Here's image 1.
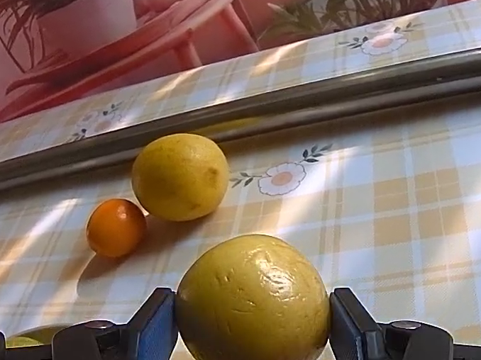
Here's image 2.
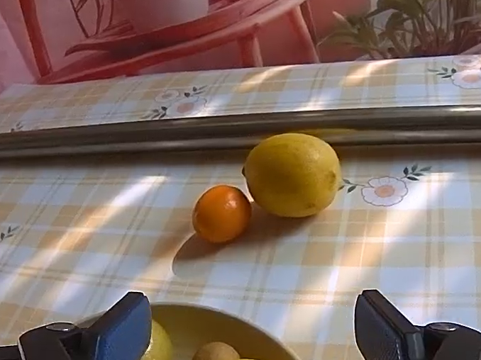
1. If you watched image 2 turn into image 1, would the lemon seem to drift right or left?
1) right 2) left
2
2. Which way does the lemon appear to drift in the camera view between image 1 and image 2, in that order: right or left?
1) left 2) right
2
